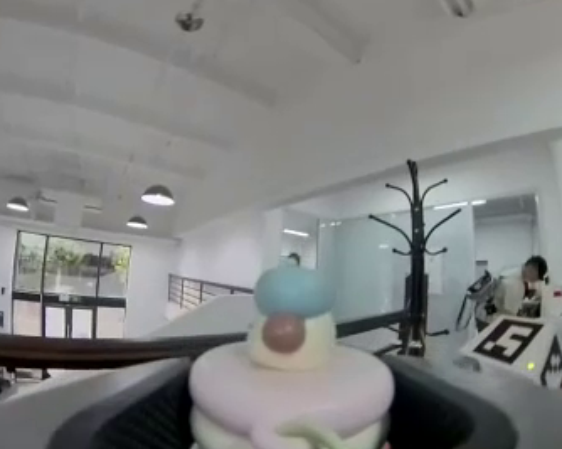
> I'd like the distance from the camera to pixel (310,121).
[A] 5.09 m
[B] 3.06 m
B
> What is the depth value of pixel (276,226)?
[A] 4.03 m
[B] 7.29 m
A
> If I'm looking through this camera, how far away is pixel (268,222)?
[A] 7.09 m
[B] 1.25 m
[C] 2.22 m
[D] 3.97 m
D
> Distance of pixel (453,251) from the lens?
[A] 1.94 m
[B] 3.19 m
B
